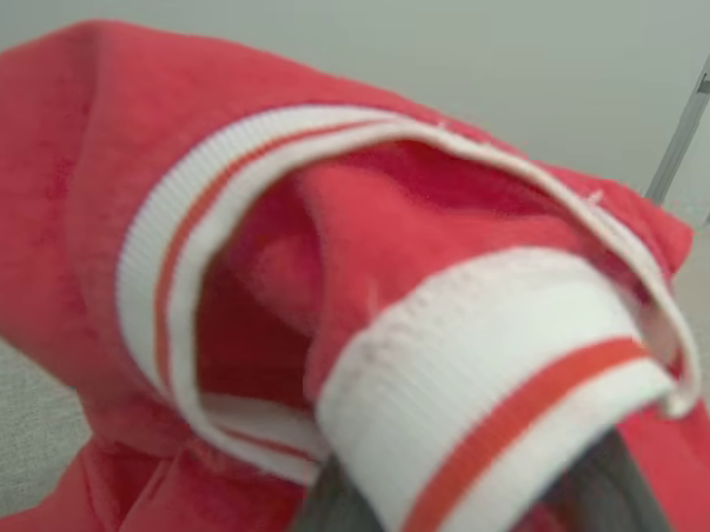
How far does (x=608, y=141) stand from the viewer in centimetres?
92.3

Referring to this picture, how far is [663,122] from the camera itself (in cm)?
97.8

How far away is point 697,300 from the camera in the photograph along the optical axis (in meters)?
0.39

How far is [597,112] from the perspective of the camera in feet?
2.87

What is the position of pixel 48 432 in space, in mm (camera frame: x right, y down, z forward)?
(-113, 63, 239)

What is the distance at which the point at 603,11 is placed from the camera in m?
0.78

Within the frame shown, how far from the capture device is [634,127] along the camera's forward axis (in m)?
0.94

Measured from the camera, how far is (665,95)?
942 millimetres

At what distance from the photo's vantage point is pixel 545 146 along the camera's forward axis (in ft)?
2.80

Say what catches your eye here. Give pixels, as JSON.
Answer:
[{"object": "clothing", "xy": [92, 190]}]
